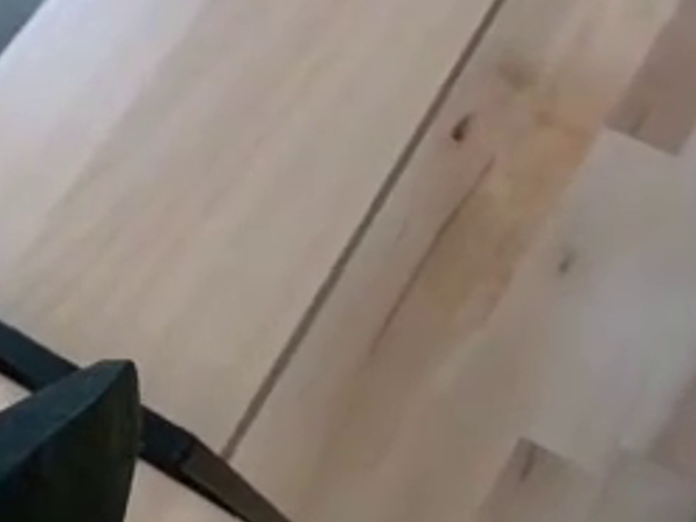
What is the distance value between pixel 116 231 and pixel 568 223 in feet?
0.823

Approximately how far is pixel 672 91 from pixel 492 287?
0.159 meters

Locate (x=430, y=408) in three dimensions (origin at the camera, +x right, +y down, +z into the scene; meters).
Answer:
(0.042, 0.075, 0.465)

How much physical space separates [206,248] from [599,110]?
27.2cm

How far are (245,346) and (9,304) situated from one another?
3.86 inches

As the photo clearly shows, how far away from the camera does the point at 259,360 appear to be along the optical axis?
333mm

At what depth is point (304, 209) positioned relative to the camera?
0.356 m

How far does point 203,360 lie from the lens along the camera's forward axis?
1.101 ft

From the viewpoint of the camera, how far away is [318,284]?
0.342 metres

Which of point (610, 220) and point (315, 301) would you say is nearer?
point (315, 301)

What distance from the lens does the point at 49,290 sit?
0.355m

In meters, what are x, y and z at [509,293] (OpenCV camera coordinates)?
(0.085, 0.017, 0.484)

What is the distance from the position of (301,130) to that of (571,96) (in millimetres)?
220

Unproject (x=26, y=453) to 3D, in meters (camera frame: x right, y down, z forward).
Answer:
(-0.028, 0.017, 0.079)

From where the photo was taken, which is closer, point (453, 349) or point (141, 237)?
point (141, 237)

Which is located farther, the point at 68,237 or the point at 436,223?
the point at 436,223

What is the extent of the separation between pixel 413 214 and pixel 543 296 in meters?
0.085

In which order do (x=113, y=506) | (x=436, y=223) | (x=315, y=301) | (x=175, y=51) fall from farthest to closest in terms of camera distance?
(x=436, y=223)
(x=175, y=51)
(x=315, y=301)
(x=113, y=506)

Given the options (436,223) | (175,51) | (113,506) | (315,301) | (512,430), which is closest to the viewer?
(113,506)

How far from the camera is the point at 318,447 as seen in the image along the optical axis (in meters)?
0.465

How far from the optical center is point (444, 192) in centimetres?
51.5

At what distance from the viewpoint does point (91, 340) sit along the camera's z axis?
34.4 cm

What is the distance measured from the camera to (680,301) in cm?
46.8
